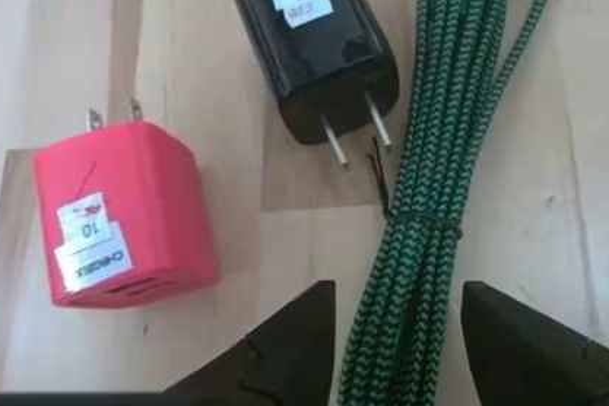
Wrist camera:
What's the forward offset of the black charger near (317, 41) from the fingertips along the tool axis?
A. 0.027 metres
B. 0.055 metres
A.

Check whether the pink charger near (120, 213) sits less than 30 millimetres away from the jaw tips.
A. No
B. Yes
A.

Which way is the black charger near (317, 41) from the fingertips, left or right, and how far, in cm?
2.0 centimetres to the left

